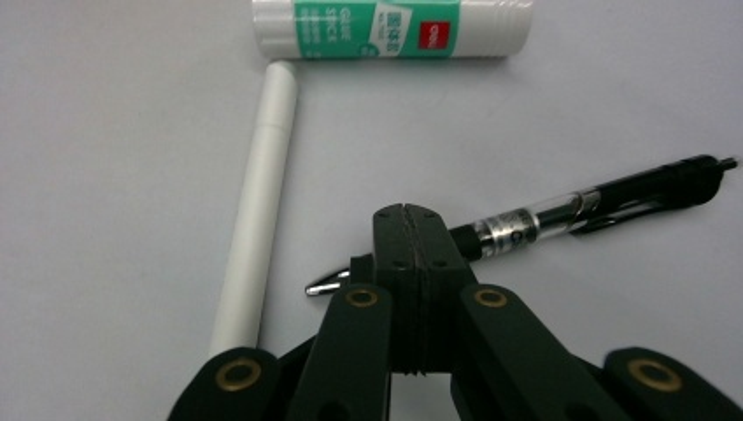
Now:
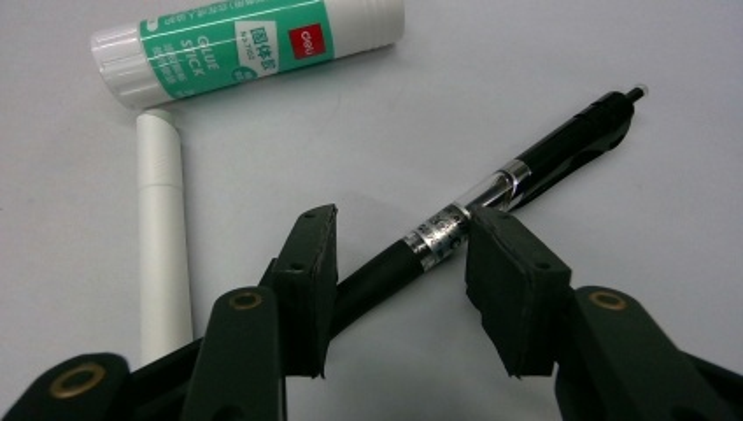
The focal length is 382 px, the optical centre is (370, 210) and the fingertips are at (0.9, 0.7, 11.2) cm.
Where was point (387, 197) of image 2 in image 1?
[465, 191]
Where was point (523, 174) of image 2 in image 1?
[592, 202]
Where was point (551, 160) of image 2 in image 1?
[625, 198]
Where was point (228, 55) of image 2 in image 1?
[362, 30]
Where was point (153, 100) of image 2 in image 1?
[284, 54]
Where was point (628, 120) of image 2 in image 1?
[715, 183]
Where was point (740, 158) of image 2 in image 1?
out of view
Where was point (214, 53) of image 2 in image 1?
[351, 26]
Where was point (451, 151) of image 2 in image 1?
[535, 165]
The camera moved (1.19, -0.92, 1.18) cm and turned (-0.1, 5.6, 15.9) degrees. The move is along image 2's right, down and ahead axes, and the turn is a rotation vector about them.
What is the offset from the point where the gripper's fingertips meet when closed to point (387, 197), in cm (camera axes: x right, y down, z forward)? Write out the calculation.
Same point in image 1: (465, 191)
Lens distortion: small
With the camera's turn undone = (465, 191) rotated by (0.1, -5.6, -15.9) degrees = (418, 171)
Parallax in x = 418 - 387 = 31 px
Pixels from centre = 418 - 370 = 48 px
Depth = (focal length * move right - pixels from centre * move ahead) / parallax = (382 * 1.19 - 48 * 1.18) / 31 = (454.58 - 56.64) / 31 = 397.94 / 31 = 12.8 cm
Right of the camera = (x - centre x) * depth / focal length = (387 - 370) * 12.8 / 382 = 0.6 cm
Down from the camera = (y - centre y) * depth / focal length = (197 - 210) * 12.8 / 382 = -0.4 cm
From the fingertips = (right, down, depth) - fingertips = (0.6, -0.4, 12.8) - (0.9, 0.7, 11.2) = (-0.3, -1.1, 1.6) cm
Is that point where the fingertips would close? no
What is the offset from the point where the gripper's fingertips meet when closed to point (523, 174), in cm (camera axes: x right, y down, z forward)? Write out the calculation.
Same point in image 1: (592, 202)
Lens distortion: small
With the camera's turn undone = (592, 202) rotated by (0.1, -5.6, -15.9) degrees = (535, 149)
Parallax in y = 149 - 174 = -25 px
Pixels from centre = 149 - 210 = -61 px
Depth = (focal length * move down - pixels from centre * move ahead) / parallax = (382 * (-0.92) - (-61) * 1.18) / (-25) = (-351.44 - (-71.98)) / (-25) = -279.46 / (-25) = 11.2 cm
Right of the camera = (x - centre x) * depth / focal length = (523 - 370) * 11.2 / 382 = 4.5 cm
Down from the camera = (y - centre y) * depth / focal length = (174 - 210) * 11.2 / 382 = -1.1 cm
From the fingertips = (right, down, depth) - fingertips = (4.5, -1.1, 11.2) - (0.9, 0.7, 11.2) = (3.6, -1.8, 0.0) cm
Is that point where the fingertips would close? maybe
